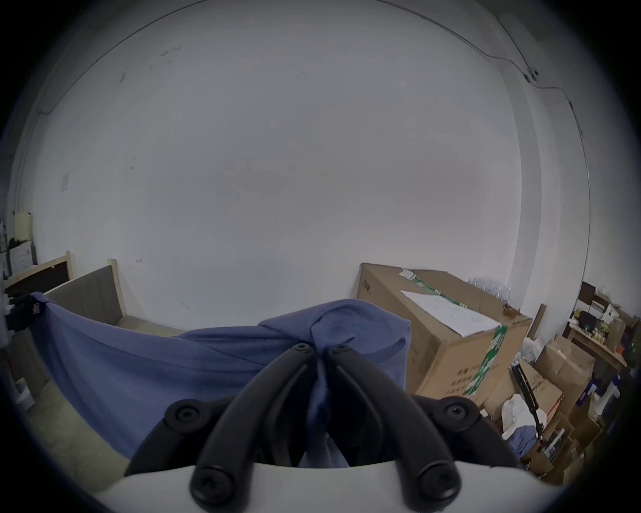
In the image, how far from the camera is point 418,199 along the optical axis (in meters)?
0.848

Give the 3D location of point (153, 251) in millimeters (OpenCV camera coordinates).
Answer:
(-918, -28, 778)

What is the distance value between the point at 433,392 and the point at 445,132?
3.927 ft

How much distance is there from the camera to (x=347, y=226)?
33.61 inches

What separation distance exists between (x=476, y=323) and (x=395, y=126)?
0.906 meters

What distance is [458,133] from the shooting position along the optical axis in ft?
2.511

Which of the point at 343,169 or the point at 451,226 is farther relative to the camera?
the point at 451,226

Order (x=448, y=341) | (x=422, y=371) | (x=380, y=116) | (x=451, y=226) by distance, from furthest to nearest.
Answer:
(x=451, y=226)
(x=380, y=116)
(x=422, y=371)
(x=448, y=341)

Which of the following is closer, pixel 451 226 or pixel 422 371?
pixel 422 371

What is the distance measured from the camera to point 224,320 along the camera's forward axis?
903mm

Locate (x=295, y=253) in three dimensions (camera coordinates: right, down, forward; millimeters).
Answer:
(-111, -16, 862)

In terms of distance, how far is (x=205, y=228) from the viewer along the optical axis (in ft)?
2.594

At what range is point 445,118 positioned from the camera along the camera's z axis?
73.9 centimetres

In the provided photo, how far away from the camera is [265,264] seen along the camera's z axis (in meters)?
0.859

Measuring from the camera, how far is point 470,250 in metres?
0.945

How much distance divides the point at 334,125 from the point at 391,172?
0.344 meters

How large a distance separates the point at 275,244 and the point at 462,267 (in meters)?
1.097

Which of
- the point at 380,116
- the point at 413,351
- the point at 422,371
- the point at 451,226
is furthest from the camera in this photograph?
the point at 451,226

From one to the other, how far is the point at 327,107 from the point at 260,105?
0.315 metres

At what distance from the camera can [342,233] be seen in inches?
33.81

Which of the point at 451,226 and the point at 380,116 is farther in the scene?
the point at 451,226

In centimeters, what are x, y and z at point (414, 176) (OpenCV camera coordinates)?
(46.9, -40.0, 81.9)

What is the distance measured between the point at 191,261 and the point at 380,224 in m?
0.948
